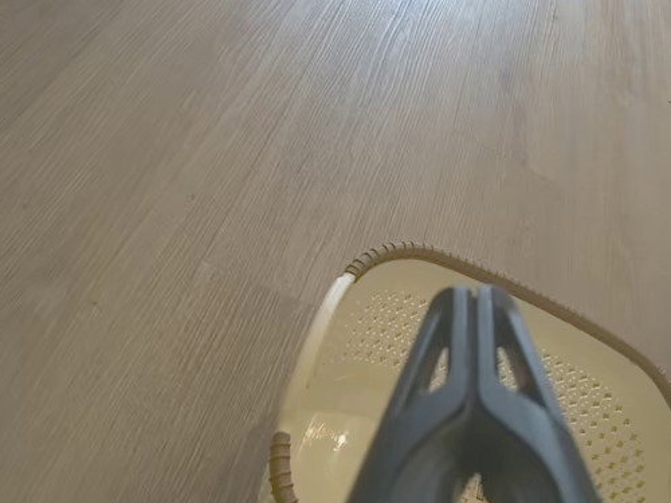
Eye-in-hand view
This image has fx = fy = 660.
Locate the basket and estimate the distance from the camera (centimetres).
(636, 435), 49.8 cm
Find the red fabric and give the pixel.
not in view
depth of the surface at (312, 141)
Report lengths in centimetres. Leave out the unit.
69.9
